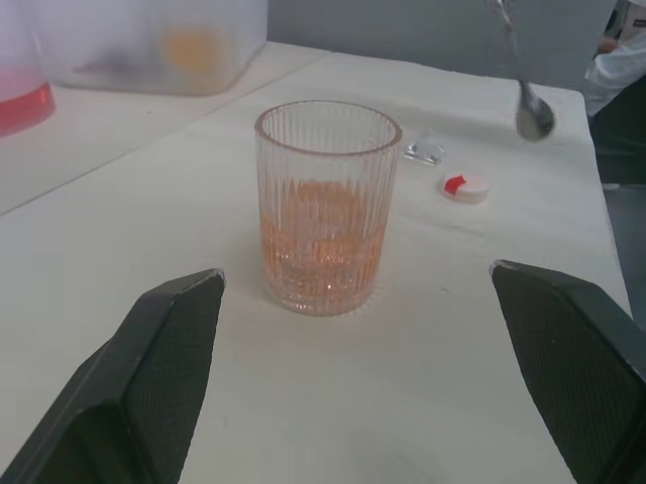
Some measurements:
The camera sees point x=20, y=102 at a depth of 36.6 centimetres.
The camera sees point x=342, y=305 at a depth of 22.6 centimetres.
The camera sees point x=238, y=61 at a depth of 48.2 centimetres.
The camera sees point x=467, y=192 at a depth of 32.2 centimetres.
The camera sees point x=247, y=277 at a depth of 24.3 centimetres.
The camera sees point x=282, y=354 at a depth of 19.9 centimetres.
